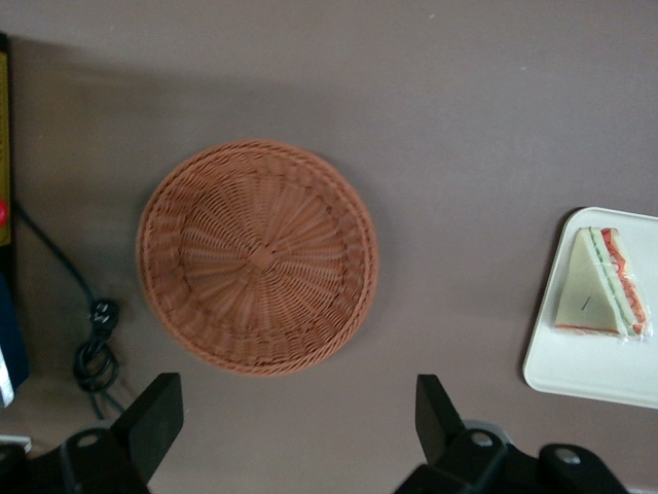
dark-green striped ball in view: No.
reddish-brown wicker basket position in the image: (258, 255)
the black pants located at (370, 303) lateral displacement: No black pants visible.
